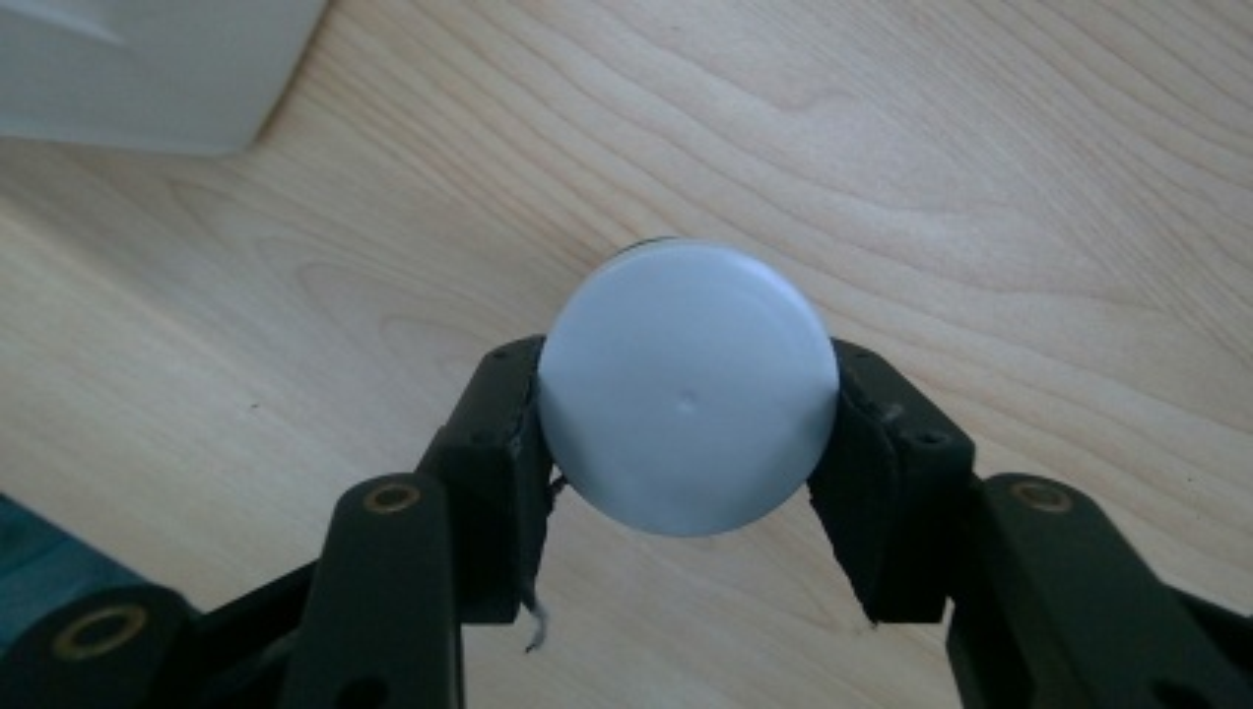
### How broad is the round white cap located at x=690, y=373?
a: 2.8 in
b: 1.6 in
b

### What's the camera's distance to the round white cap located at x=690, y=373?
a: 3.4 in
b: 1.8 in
a

